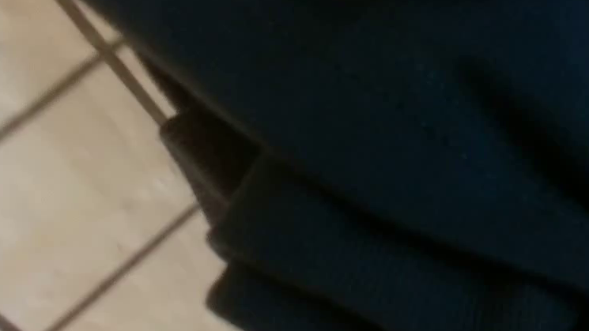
I want to know how far the spot at pixel (86, 160) is from the camera. Tell me briefly. In this image, the depth of the spot at pixel (86, 160) is roughly 5 in.
I want to know how far the spot at pixel (135, 184) is from the camera. Tell me briefly. In this image, the depth of the spot at pixel (135, 184) is roughly 5 in.
I want to know how far the spot at pixel (109, 189) is from the camera. Tell me briefly. In this image, the depth of the spot at pixel (109, 189) is roughly 5 in.
I want to know how far the spot at pixel (86, 246) is from the camera. Tell me briefly. In this image, the depth of the spot at pixel (86, 246) is roughly 5 in.
I want to know how far the spot at pixel (384, 193) is from the camera. Tell me briefly. In this image, the depth of the spot at pixel (384, 193) is roughly 4 in.
I want to know how far the spot at pixel (35, 89) is from the camera. Tell me briefly. In this image, the depth of the spot at pixel (35, 89) is roughly 5 in.
